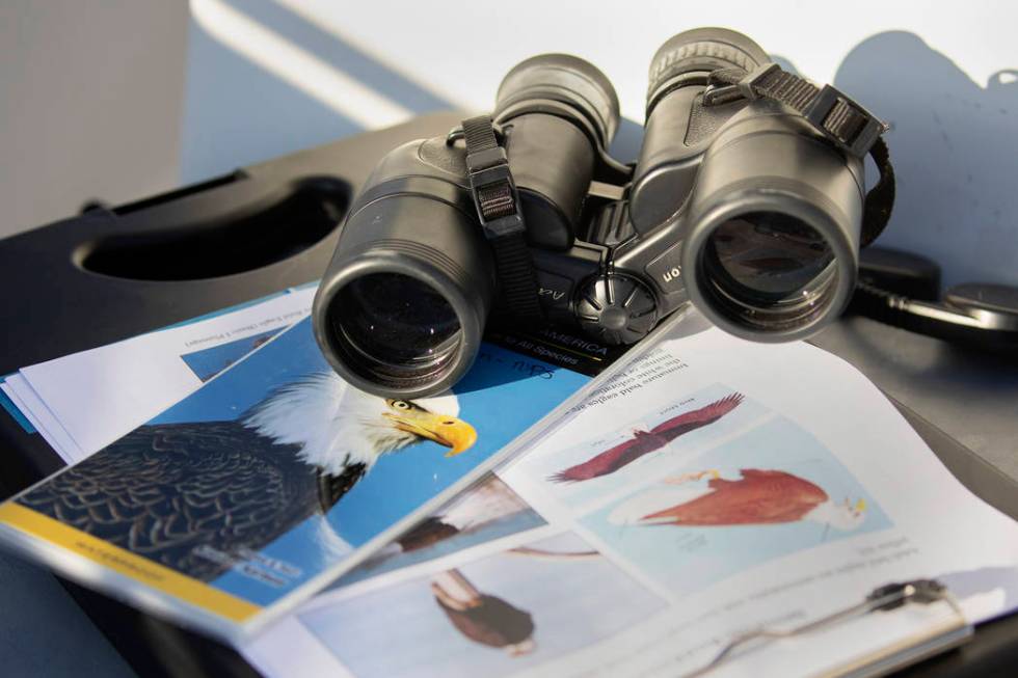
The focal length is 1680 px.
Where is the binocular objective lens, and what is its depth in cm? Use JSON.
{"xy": [769, 260], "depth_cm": 50.6}
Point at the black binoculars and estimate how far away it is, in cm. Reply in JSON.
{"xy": [604, 215], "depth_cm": 56.3}
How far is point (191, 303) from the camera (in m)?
0.60
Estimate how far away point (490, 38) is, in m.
0.69
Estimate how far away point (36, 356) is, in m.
0.56
